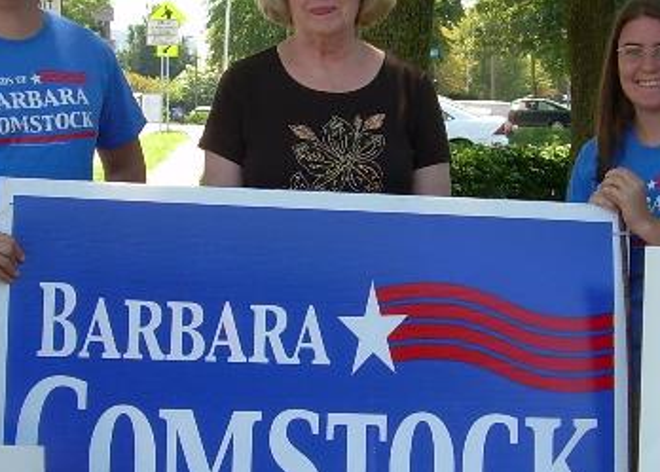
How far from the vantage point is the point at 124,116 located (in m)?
3.66

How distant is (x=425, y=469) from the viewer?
301cm

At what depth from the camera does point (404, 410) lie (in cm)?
303

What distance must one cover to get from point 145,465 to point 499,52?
43.5 metres

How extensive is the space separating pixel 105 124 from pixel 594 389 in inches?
56.1

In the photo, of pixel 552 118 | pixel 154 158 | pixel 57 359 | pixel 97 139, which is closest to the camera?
pixel 57 359

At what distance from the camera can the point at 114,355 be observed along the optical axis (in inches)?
118

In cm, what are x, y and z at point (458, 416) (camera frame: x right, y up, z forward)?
(28, -39, 303)

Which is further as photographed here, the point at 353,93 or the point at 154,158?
the point at 154,158

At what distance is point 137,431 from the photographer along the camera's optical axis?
9.76 ft

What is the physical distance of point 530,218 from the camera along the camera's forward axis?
311cm

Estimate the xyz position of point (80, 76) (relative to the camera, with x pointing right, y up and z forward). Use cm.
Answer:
(-59, 38, 340)

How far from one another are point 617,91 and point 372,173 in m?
0.60

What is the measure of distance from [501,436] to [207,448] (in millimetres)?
630

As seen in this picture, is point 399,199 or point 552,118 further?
point 552,118

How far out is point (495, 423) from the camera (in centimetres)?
303

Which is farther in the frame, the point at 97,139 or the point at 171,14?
the point at 171,14

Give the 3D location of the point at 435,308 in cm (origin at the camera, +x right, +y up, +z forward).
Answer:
(23, -16, 308)

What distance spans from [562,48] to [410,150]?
35.8 m

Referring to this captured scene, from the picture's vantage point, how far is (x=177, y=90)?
79.9 metres

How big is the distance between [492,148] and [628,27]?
31.7 feet

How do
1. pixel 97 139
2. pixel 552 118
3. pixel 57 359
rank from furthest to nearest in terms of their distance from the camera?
pixel 552 118, pixel 97 139, pixel 57 359

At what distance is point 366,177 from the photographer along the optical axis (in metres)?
3.31
